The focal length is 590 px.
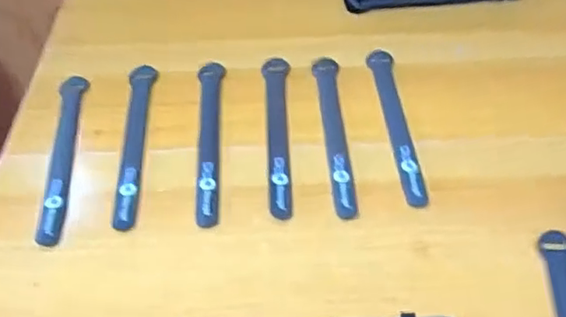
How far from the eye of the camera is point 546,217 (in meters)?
0.466

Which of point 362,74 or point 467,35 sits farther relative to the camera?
point 467,35

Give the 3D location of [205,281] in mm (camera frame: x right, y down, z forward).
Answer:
(-58, 92, 437)

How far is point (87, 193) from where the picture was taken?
486 mm

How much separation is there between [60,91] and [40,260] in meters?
0.196

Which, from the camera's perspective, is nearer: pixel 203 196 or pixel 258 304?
pixel 258 304

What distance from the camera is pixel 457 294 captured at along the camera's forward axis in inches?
16.48

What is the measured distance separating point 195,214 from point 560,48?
418mm

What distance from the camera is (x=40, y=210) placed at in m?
0.473

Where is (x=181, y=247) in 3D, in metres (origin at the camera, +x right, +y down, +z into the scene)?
(-0.080, 0.070, 0.457)

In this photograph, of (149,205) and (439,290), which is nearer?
(439,290)

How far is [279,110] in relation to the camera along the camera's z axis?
55.1cm

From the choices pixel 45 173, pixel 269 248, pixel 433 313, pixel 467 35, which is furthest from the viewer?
pixel 467 35

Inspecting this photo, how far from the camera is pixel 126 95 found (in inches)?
22.53

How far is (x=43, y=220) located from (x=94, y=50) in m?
0.232

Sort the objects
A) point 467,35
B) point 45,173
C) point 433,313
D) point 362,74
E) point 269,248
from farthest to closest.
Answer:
point 467,35 → point 362,74 → point 45,173 → point 269,248 → point 433,313

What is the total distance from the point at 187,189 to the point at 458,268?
0.737 ft

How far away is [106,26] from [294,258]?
1.283ft

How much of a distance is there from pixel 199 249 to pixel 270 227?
0.190 ft

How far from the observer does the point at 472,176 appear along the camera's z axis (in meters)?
0.507

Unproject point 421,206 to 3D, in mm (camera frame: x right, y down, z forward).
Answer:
(113, 39, 475)

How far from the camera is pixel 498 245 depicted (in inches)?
17.62

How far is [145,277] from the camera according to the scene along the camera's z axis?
17.41 inches
